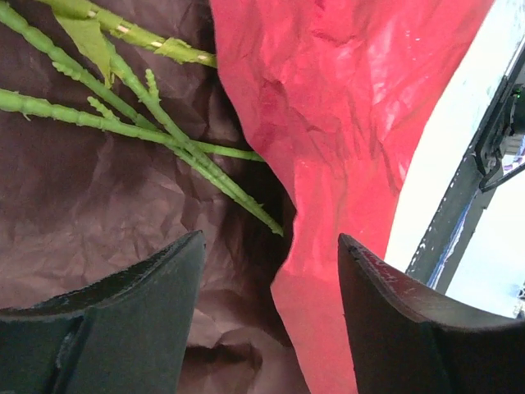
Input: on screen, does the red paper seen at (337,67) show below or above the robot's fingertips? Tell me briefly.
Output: In the picture, the red paper seen at (337,67) is above the robot's fingertips.
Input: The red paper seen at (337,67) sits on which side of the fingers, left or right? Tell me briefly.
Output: Pretty sure it's right.
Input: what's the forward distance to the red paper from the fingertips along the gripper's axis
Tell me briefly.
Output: Still 13.1 cm.
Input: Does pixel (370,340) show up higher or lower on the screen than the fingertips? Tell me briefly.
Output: In the image, pixel (370,340) appears lower than the fingertips.
